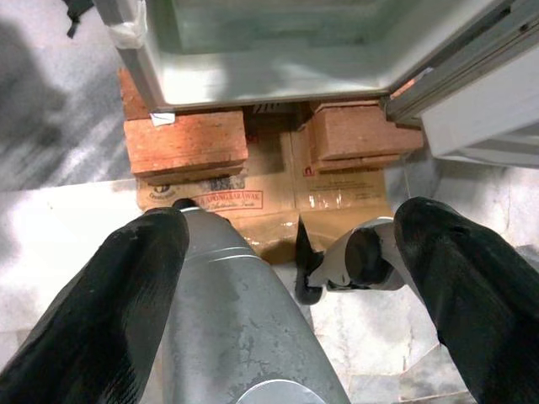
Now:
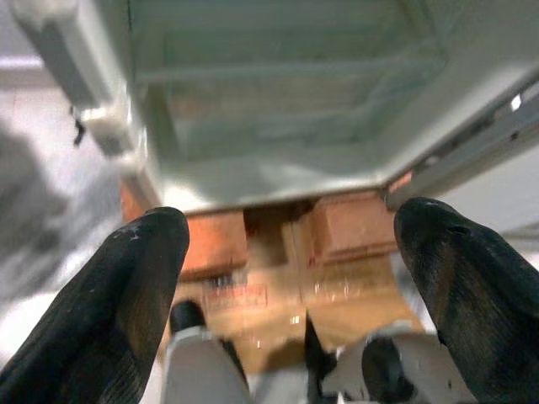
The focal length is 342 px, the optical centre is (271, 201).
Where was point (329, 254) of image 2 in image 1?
[325, 159]
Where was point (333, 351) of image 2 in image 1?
[321, 250]
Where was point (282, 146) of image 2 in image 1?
[285, 43]
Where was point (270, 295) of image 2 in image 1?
[266, 200]
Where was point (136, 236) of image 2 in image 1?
on the gripper
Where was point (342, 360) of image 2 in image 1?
[328, 253]
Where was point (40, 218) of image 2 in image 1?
[40, 112]
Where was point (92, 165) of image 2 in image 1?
[88, 61]
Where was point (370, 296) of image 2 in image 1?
[361, 206]
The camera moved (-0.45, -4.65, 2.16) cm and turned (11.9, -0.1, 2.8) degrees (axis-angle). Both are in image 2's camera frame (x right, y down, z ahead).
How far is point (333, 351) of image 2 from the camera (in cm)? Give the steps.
In image 1: (321, 250)
Lens distortion: small
Corrected for the turn = (321, 250) rotated by (-11.9, 0.1, -2.8) degrees = (329, 323)
Disparity in y = 323 - 351 = -28 px
Pixels from centre = 323 - 201 = 122 px
Depth = (focal length · move down - pixels from centre · move ahead) / disparity = (342 · (-4.65) - 122 · 2.16) / (-28) = (-1590.3 - 263.52) / (-28) = -1853.82 / (-28) = 66.2 cm
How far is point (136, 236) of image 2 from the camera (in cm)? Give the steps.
In image 1: it moves with the camera, so can't triangulate
Depth by eye ≈ 7.5 cm
